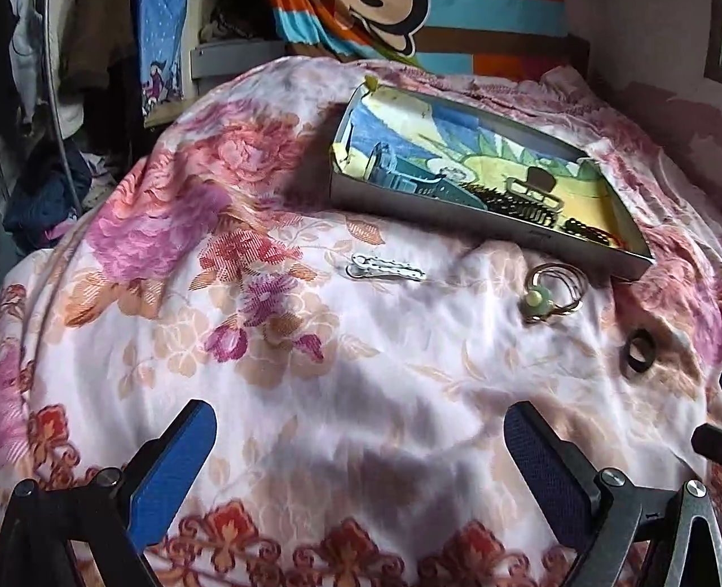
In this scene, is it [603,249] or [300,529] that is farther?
[603,249]

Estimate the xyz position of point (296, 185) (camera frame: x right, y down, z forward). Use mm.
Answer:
(-60, -102, 313)

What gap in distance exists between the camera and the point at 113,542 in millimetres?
40

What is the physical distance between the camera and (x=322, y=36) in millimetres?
1048

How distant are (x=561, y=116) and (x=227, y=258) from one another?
1.354 metres

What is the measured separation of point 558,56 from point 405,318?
1.850 meters

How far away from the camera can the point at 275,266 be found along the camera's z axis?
19.3cm

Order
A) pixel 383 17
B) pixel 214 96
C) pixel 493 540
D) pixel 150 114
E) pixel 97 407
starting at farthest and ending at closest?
pixel 383 17, pixel 150 114, pixel 214 96, pixel 97 407, pixel 493 540

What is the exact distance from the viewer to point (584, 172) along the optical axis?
15.73 inches

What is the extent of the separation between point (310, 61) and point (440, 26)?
107.3 cm

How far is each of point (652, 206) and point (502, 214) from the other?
0.483 metres

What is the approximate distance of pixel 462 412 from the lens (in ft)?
0.504

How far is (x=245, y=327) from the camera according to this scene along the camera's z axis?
0.177m

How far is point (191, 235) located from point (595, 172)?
0.502m

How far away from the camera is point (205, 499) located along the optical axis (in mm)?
118

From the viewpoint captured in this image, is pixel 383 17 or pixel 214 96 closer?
pixel 214 96

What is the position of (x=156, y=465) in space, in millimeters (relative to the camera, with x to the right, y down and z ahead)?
(-51, 42, 67)

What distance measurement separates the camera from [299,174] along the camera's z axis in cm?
32.2

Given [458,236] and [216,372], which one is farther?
[458,236]

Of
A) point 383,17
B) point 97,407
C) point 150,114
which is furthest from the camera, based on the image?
point 383,17

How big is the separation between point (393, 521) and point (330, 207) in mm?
237

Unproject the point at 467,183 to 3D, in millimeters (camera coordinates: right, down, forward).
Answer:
(112, -117, 341)

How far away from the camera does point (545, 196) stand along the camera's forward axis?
29.8cm
